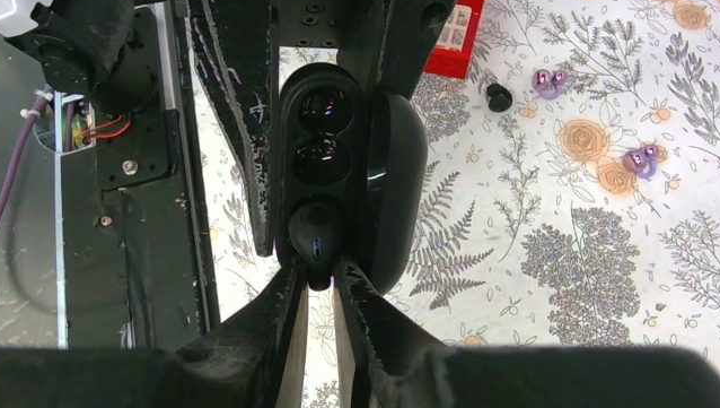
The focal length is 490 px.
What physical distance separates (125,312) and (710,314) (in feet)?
1.52

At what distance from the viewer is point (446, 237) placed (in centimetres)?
41.3

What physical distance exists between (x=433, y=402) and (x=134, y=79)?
47.1cm

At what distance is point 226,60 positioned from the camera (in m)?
0.12

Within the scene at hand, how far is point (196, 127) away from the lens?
18.27 inches

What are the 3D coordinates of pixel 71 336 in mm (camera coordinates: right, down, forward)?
(-250, 114, 402)

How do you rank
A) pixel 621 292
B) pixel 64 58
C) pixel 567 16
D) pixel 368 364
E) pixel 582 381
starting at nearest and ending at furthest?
pixel 582 381 → pixel 368 364 → pixel 64 58 → pixel 621 292 → pixel 567 16

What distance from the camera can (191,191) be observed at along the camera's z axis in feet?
1.45

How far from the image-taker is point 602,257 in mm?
401

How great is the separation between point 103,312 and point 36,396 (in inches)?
17.15

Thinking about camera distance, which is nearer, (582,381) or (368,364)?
(582,381)

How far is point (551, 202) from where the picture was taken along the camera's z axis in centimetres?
41.7

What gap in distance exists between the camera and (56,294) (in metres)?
0.42

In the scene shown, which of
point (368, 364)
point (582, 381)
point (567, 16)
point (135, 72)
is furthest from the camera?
point (567, 16)

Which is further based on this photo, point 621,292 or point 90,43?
point 621,292

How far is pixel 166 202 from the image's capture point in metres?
0.44

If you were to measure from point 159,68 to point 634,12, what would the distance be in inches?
17.99

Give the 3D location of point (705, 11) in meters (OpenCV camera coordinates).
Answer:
(0.312, -0.174, 0.463)

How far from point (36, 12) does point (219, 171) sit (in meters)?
0.19

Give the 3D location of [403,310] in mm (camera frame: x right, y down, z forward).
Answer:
(34, 85, 397)

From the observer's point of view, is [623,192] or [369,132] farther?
[623,192]

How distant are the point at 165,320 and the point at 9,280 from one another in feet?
0.53

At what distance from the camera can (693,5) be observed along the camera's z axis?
0.47 metres
